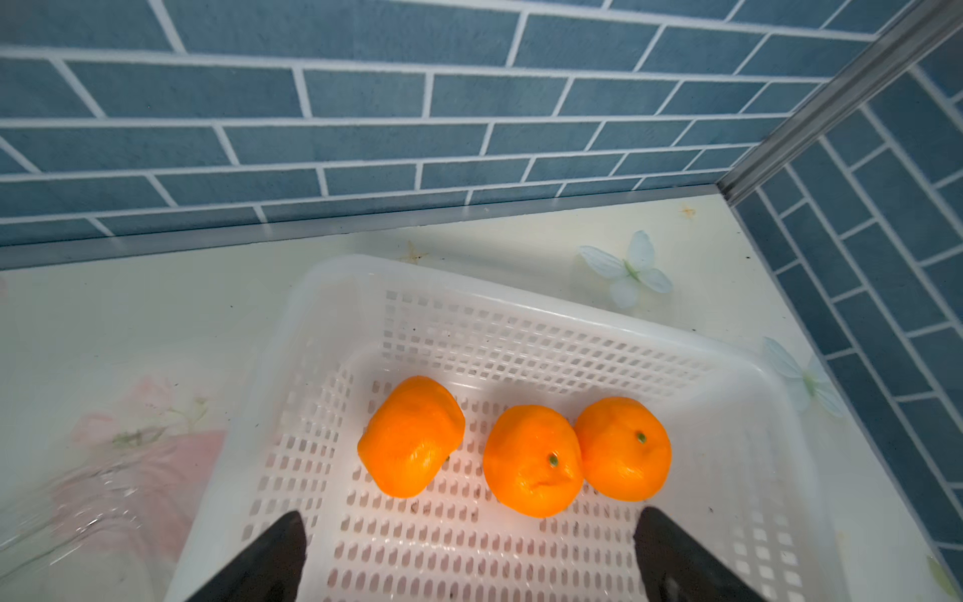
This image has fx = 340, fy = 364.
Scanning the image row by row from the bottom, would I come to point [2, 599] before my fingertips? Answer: yes
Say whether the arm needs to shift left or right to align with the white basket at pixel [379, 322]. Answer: left
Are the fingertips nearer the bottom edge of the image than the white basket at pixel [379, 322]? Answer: yes
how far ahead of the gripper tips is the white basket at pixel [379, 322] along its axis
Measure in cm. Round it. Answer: 16
